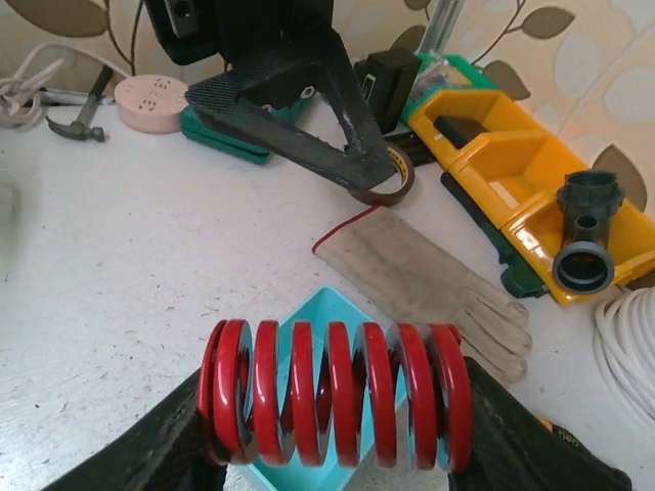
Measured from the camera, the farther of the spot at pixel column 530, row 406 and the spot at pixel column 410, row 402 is the spot at pixel column 530, row 406.
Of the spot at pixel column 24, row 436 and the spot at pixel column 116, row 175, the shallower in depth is the spot at pixel column 24, row 436.
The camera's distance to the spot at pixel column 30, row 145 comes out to 472mm.
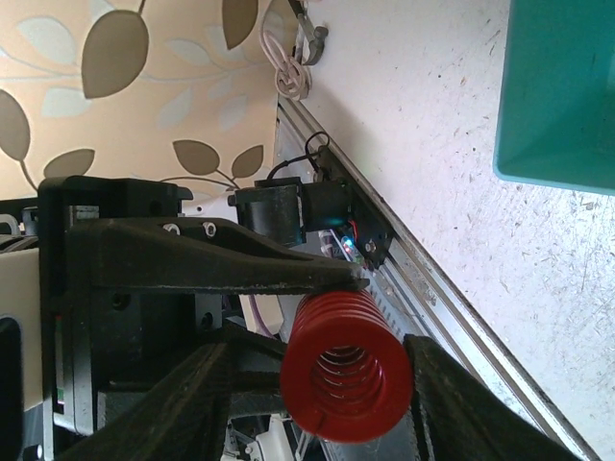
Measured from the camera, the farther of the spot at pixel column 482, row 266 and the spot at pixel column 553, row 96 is the spot at pixel column 482, row 266.
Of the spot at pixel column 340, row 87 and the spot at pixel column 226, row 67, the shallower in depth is the spot at pixel column 340, row 87.
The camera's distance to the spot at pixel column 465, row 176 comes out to 304mm.
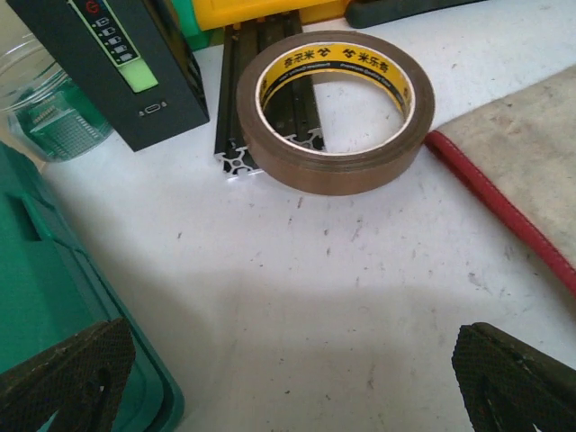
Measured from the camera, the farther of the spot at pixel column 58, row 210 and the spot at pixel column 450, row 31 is the spot at pixel column 450, row 31.
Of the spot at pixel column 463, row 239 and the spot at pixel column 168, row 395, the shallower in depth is the spot at pixel column 168, row 395.
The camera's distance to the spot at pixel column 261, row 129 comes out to 166mm.
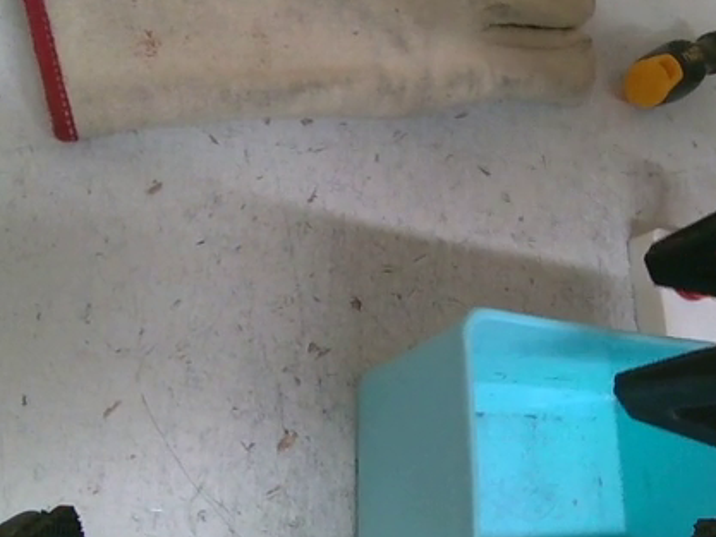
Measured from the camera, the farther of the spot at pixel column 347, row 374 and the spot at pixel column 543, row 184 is the spot at pixel column 543, row 184.
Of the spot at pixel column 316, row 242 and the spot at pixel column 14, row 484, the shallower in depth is the spot at pixel column 14, row 484.
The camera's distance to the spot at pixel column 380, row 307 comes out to 247mm.
